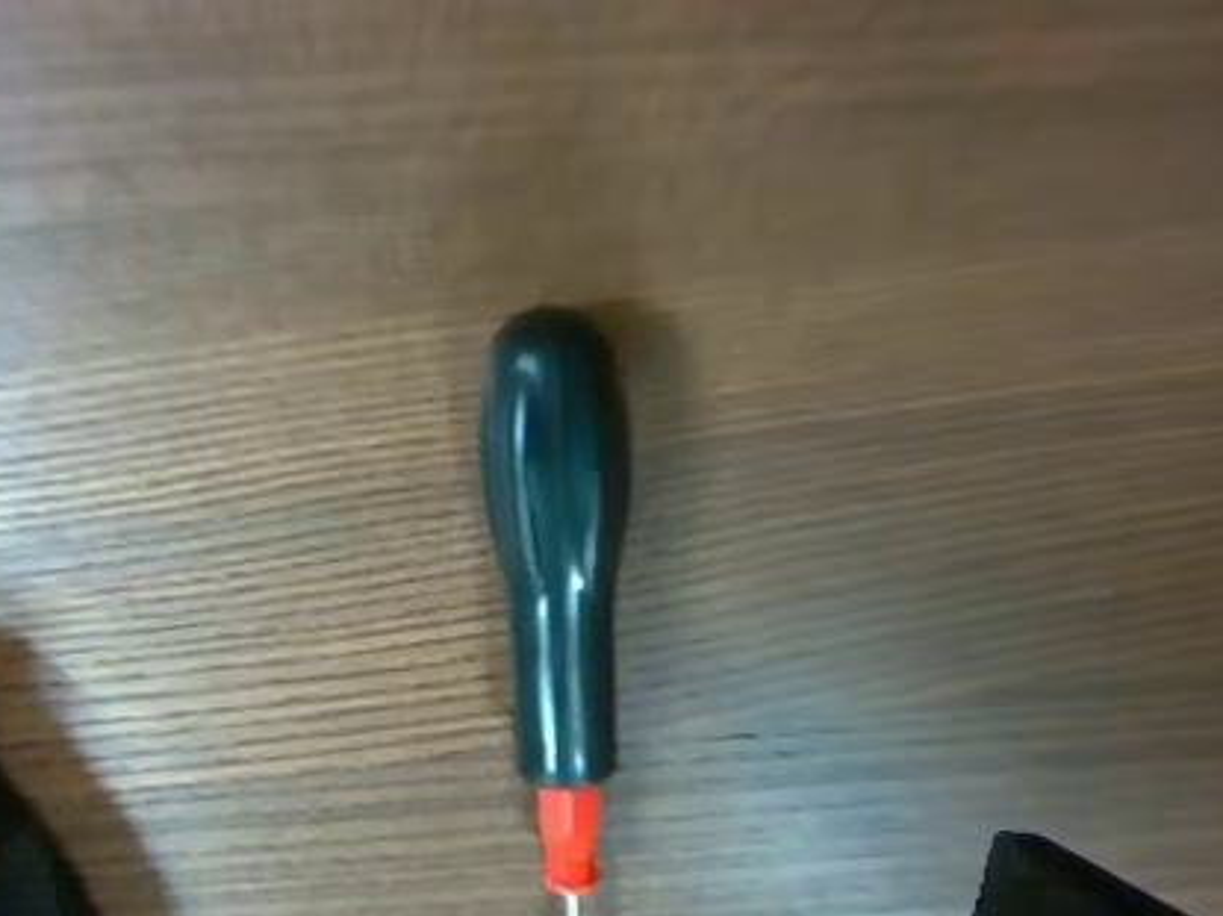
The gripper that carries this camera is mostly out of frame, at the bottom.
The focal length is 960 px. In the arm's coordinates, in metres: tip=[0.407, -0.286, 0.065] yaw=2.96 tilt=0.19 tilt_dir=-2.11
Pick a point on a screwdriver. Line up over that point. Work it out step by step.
Screwdriver: at (558, 590)
Spot straight below the gripper: (491, 619)
Error right in the image ≈ 0.010 m
Error up in the image ≈ 0.011 m
Image right, in the arm's axes = (cos(yaw), sin(yaw)) = (cos(2.96), sin(2.96)) = (-0.984, 0.181)
Image up, in the arm's axes = (-sin(yaw), cos(yaw)) = (-0.181, -0.984)
Move = error right * image right + error up * image up = 0.010 * (-0.984, 0.181) + 0.011 * (-0.181, -0.984) = (-0.012, -0.009) m
Target = tip + move = (0.407, -0.286) + (-0.012, -0.009) = (0.395, -0.295) m
Distance to move = sqrt((-0.012)^2 + (-0.009)^2) = 0.015 m
Already lined up (within 0.02 m)? 0.015 < 0.02, so yes
